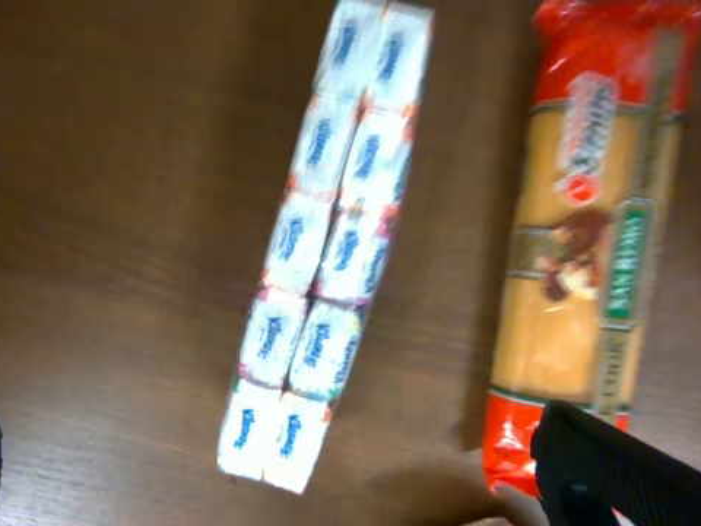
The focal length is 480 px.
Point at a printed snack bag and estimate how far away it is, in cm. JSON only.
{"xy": [621, 44], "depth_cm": 27.7}
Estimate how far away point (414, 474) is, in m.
0.329
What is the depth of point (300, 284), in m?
0.263
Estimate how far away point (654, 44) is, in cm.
27.7
